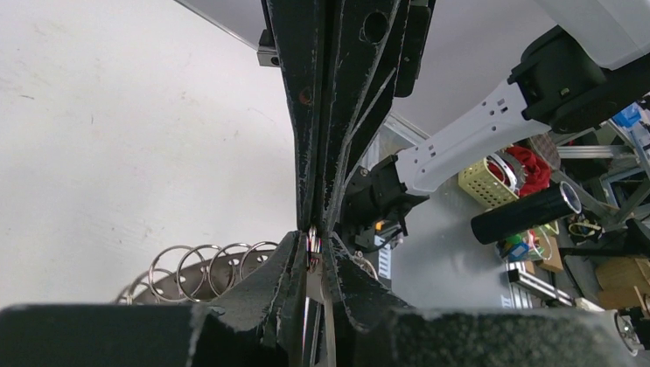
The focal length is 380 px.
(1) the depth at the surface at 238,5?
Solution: 661 millimeters.
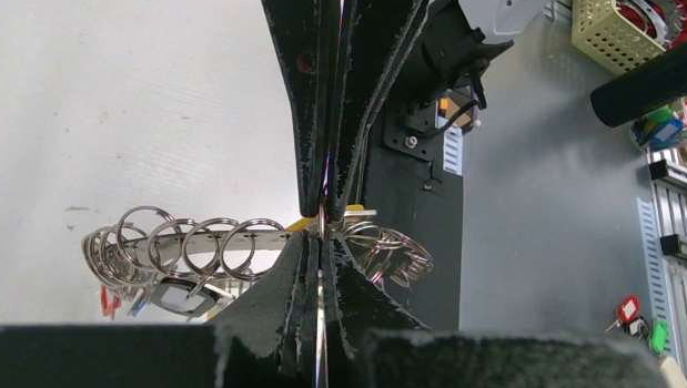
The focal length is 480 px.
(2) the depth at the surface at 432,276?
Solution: 530 millimeters.
